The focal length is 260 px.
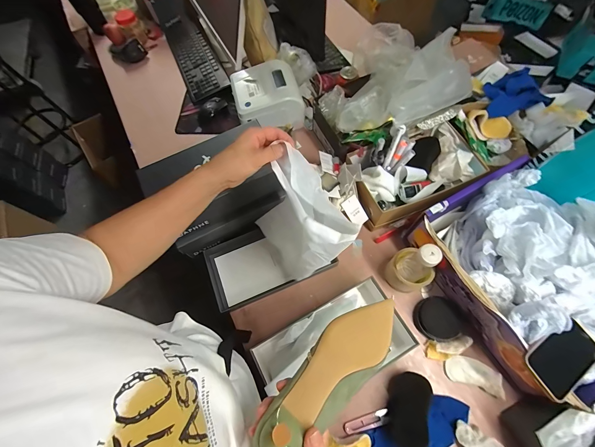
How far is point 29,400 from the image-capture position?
0.166m

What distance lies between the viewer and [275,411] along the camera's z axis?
305 mm

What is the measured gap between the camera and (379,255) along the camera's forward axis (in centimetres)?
67.5

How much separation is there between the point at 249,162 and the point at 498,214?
0.491 meters

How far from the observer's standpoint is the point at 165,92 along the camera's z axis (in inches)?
46.38

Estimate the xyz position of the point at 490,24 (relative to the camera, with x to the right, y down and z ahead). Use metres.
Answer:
(1.388, -1.429, 1.885)

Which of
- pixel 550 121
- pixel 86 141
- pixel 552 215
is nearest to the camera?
pixel 552 215

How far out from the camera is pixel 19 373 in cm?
17.0

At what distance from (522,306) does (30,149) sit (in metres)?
2.051

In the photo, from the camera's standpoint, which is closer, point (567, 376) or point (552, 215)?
point (567, 376)

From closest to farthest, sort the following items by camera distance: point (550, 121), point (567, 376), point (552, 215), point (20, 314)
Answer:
point (20, 314), point (567, 376), point (552, 215), point (550, 121)

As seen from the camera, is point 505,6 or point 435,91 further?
point 505,6

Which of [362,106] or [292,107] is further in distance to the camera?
[292,107]

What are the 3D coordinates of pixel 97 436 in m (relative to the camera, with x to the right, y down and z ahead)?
(-0.142, 0.150, 0.186)

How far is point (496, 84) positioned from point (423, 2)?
1186mm

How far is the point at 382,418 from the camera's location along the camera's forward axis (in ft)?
1.737

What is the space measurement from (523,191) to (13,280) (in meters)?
0.831

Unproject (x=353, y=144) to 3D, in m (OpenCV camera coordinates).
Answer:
(0.143, -0.201, 0.670)

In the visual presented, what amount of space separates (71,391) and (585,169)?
811 mm

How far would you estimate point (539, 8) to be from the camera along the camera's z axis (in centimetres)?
178.9

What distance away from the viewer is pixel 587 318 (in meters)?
0.470

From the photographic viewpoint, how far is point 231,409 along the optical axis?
0.351m

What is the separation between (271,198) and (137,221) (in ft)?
1.052
